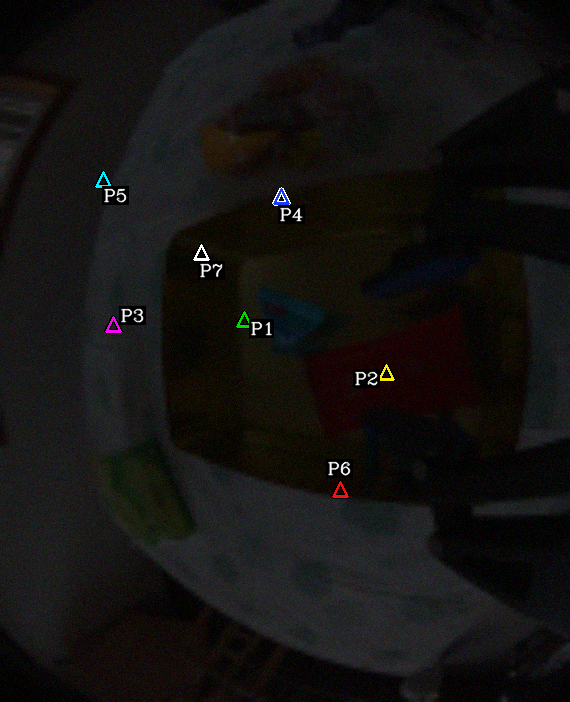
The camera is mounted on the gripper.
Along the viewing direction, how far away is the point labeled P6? ~14.0 cm
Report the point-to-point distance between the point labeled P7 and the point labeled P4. ~10.7 cm
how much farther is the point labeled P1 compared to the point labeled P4 ~7.5 cm
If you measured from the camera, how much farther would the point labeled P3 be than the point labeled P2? ~16.8 cm
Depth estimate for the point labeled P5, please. ~74.1 cm
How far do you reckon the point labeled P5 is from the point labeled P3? ~98.2 cm
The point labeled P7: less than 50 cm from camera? yes
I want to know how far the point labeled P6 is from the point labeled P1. ~14.8 cm
